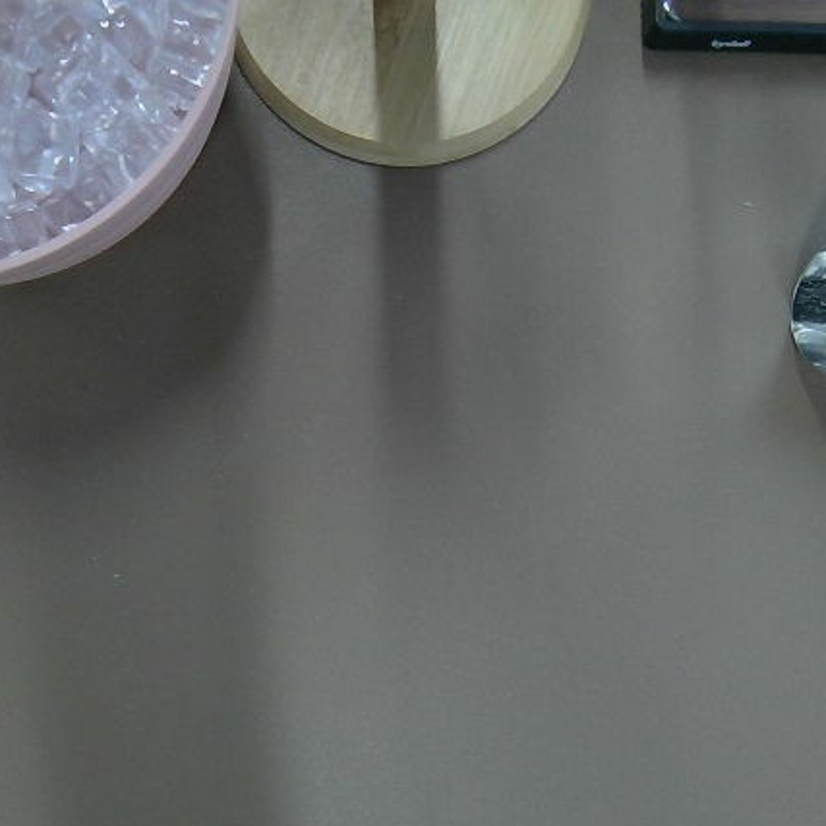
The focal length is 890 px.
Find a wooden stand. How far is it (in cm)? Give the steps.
Position in the image: (395, 82)
Edge pixels: (250, 83), (561, 83)
Size in the image = 561 - 250 = 311 px
True size ~ 12.7 cm
Distance from the camera = focal length * true size / size in the image = 890 * 12.7 / 311 = 36.3 cm
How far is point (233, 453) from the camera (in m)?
0.364
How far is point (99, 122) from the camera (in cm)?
29.7
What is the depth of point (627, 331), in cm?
37.1
